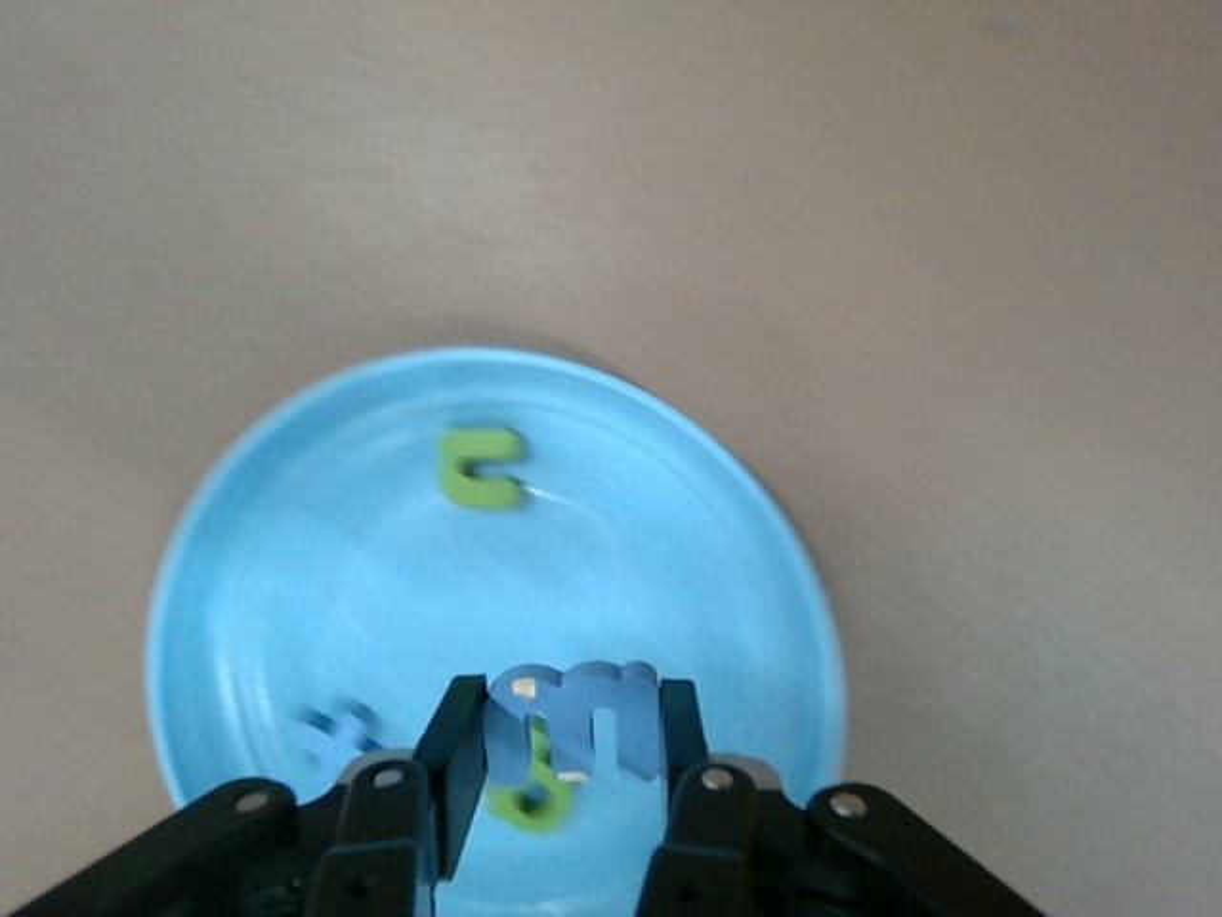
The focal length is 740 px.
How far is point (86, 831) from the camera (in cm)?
25.2
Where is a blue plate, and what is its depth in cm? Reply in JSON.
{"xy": [325, 597], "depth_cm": 23.0}
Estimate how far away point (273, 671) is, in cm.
23.2
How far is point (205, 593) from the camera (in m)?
0.22
